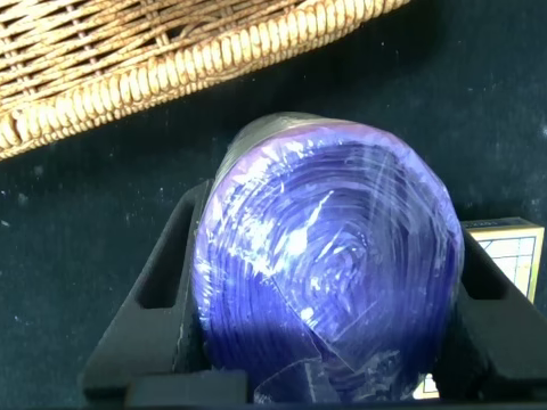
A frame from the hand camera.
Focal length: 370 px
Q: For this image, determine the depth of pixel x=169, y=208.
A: About 7.1 in.
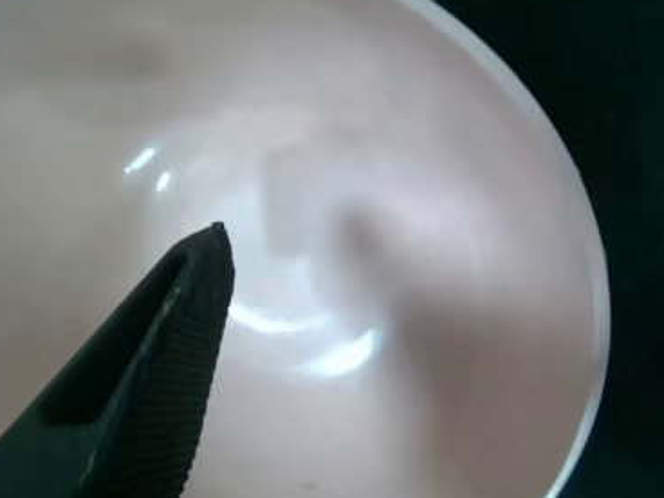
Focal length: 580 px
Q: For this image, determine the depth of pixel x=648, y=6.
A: About 5.9 in.
